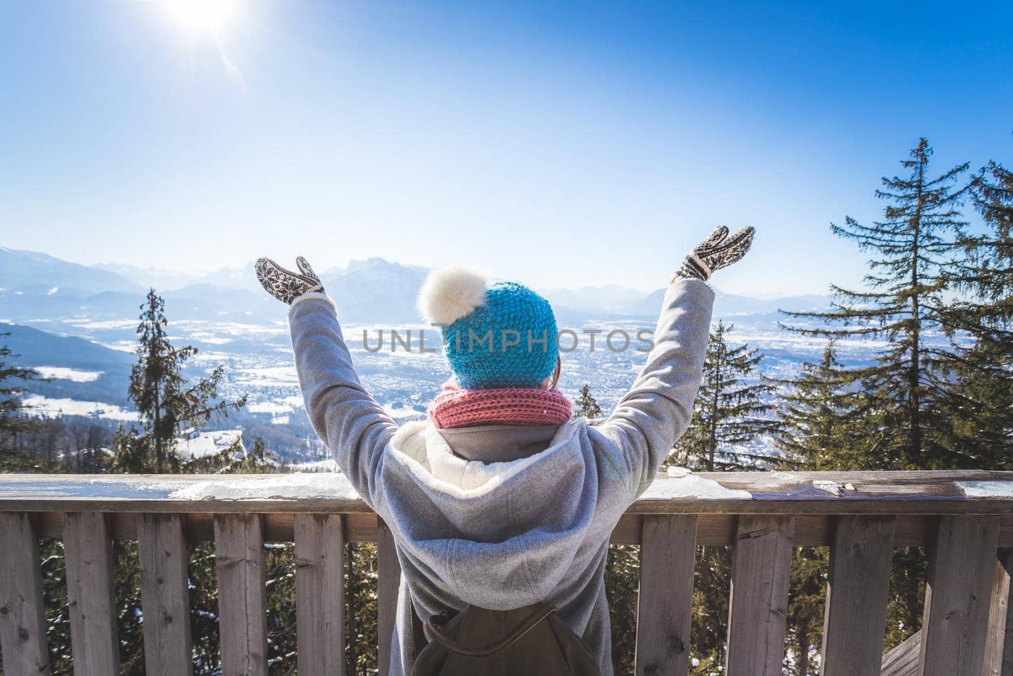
The breadth of the white pom-pom on hat is about 5 in.
When the patterned knit mitten at (714,253) and the pink knitted scarf are compared by distance to the camera, the closer is the pink knitted scarf.
